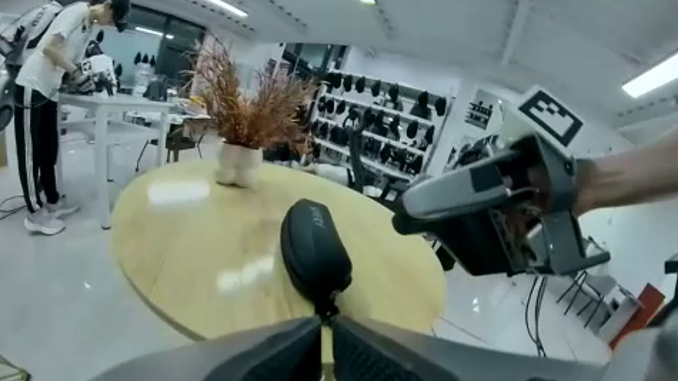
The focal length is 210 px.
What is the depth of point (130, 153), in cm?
202.1
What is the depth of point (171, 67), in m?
3.222
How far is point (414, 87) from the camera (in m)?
2.576
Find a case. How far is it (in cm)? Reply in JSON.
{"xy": [314, 250], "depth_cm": 20.1}
